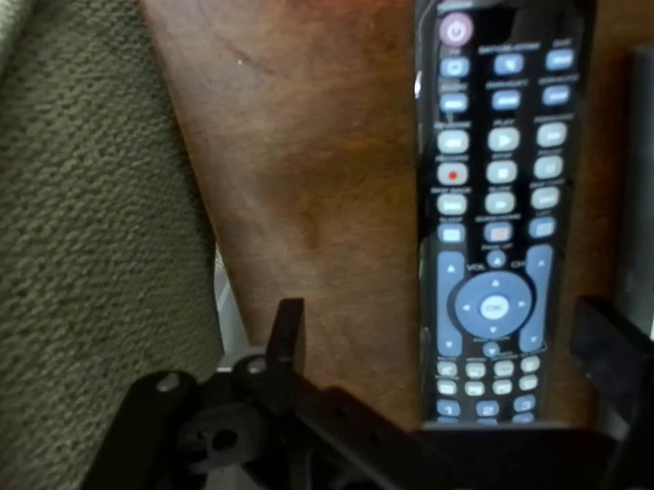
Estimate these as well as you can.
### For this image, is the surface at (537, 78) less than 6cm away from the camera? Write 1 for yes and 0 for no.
0

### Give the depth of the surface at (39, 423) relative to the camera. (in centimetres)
About 11.5cm.

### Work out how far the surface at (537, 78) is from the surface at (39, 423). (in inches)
Close to 5.9in.

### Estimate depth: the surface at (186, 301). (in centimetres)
About 17.6cm.

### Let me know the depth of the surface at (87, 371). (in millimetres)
Estimated at 127mm.

